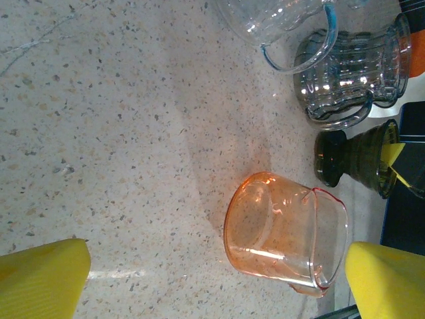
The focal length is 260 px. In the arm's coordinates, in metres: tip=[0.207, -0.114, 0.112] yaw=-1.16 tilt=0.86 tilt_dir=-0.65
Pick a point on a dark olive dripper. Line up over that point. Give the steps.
Dark olive dripper: pixel (359, 160)
Going straight down, the gripper lands at: (102, 201)
Error right in the picture ≈ 0.300 m
Error up in the picture ≈ 0.012 m
Picture right, in the arm's axes = (cos(yaw), sin(yaw)) = (cos(-1.16), sin(-1.16)) = (0.399, -0.917)
Picture up, in the arm's axes = (-sin(yaw), cos(yaw)) = (0.917, 0.399)
Move = error right × picture right + error up × picture up = 0.300 × (0.399, -0.917) + 0.012 × (0.917, 0.399) = (0.131, -0.270) m
Target = tip + move = (0.207, -0.114) + (0.131, -0.270) = (0.338, -0.384) m
Length of the move = √(0.131² + (-0.270)²) = 0.300 m
Lined up before the move (within 0.02 m)? 0.300 ≥ 0.02, so no
